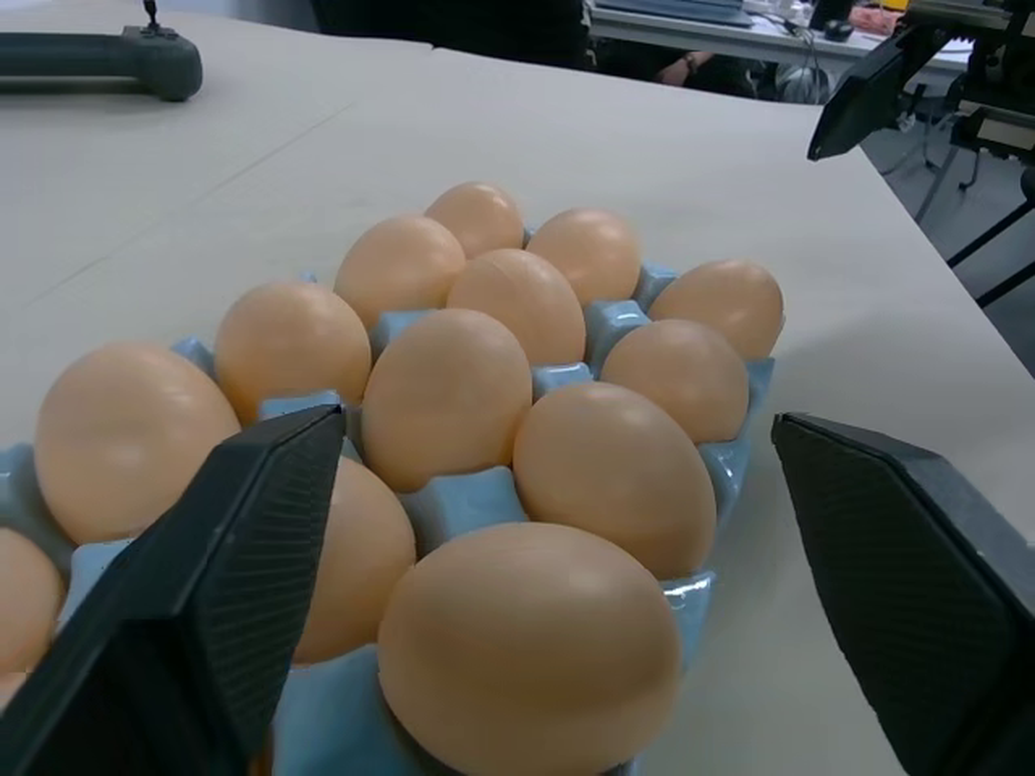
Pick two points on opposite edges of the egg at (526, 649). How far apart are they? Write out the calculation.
Physical size ≈ 4.9 cm
Endpoints: (379, 649), (676, 649)
Size in pixels = 676 − 379 = 297 px
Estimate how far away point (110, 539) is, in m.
0.131
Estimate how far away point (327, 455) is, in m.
0.093
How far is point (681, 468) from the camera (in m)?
0.141
